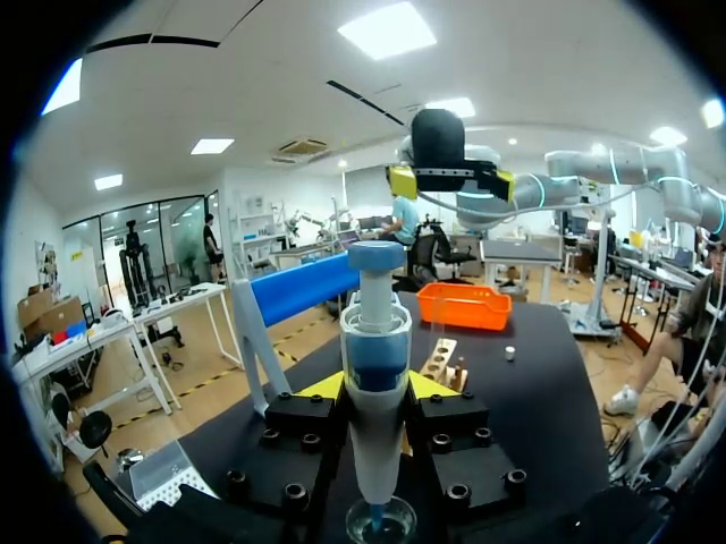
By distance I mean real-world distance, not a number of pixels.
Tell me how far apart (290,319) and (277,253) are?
44.42 inches

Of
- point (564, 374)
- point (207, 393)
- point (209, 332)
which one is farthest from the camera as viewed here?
point (209, 332)

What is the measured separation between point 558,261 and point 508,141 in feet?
10.476

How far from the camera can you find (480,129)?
2.986m

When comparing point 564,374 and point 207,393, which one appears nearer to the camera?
point 564,374

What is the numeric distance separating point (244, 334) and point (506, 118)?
4.029m

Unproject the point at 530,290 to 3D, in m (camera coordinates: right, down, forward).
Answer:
(2.314, 0.110, 3.044)

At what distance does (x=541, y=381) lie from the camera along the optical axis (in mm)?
393

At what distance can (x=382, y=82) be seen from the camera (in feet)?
6.261

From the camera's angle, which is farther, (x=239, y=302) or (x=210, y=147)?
(x=210, y=147)

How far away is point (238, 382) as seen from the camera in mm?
1570

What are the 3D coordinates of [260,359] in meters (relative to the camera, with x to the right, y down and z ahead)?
(-0.152, 0.103, 0.286)

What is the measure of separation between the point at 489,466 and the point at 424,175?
27.8 centimetres

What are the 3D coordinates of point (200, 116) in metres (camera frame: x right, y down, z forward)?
(-2.044, -1.967, 1.733)

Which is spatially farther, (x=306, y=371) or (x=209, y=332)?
(x=209, y=332)

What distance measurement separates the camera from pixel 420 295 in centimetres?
76.4

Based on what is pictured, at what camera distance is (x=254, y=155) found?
12.167ft

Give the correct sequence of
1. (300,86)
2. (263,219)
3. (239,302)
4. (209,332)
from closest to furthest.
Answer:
(239,302) → (300,86) → (209,332) → (263,219)

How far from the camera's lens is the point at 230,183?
13.034 ft

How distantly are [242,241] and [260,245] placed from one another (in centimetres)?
50.7

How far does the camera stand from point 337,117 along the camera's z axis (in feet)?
9.152

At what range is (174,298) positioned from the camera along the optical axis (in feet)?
4.231

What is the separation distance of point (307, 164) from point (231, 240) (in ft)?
7.587
